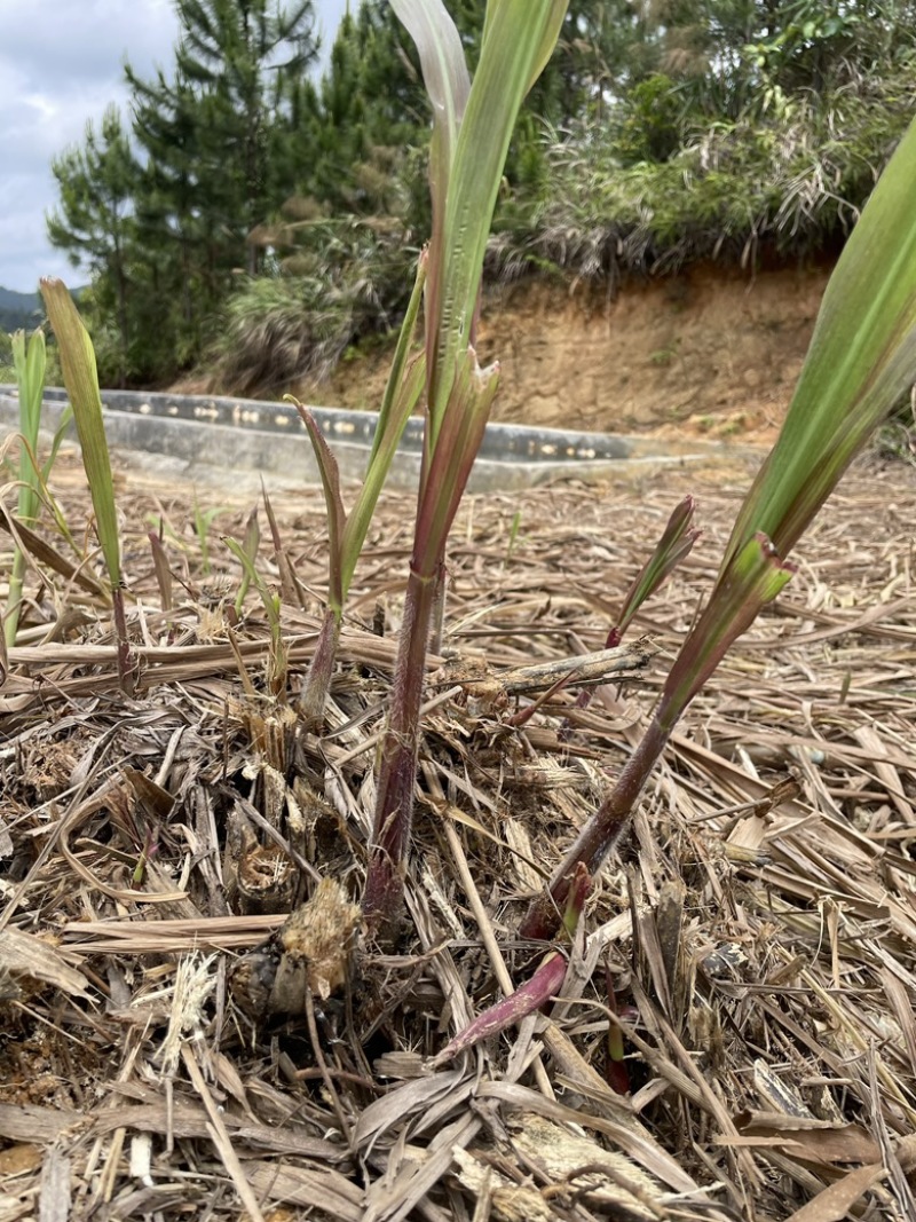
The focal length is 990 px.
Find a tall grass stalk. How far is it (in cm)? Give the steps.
Pixel: (366, 497)
Edge pixels: (305, 722), (421, 255)
Span in the image = sqrt((421 - 305)**2 + (722 - 255)**2) = 481 px
Real span ~ 24.2 cm
Distance from the camera = focal length * real span / span in the image = 990 * 24.2 / 481 = 49.8 cm
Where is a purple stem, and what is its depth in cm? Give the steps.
Pixel: (400, 761)
Edge pixels: (378, 929), (421, 577)
Span in the image = sqrt((421 - 378)**2 + (929 - 577)**2) = 355 px
Real span ~ 16.8 cm
Distance from the camera = focal length * real span / span in the image = 990 * 16.8 / 355 = 46.9 cm
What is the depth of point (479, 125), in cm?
38.0
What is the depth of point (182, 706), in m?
0.603
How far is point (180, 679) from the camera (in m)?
0.624
